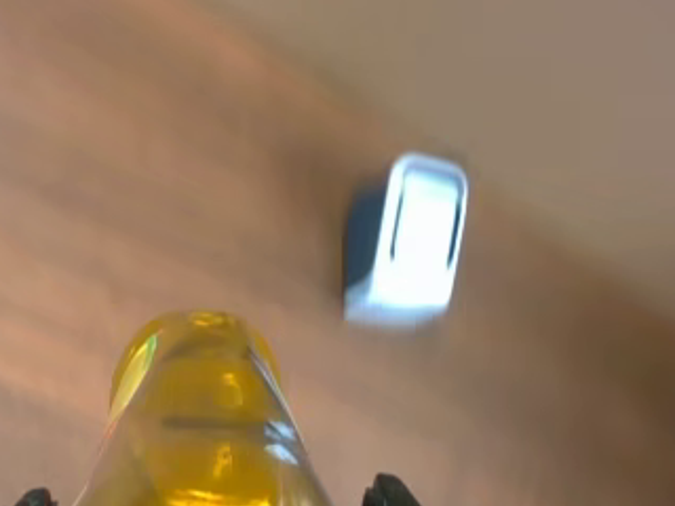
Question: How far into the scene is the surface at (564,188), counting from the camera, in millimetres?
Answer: 723 millimetres

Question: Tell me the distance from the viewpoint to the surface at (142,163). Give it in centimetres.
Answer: 57.5 centimetres

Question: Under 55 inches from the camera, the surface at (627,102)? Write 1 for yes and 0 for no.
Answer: 1

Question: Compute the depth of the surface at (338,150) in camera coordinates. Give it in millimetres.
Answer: 714 millimetres

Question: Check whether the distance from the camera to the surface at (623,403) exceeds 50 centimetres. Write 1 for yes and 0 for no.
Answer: 1

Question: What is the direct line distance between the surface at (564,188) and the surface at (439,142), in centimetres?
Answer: 13.1 centimetres

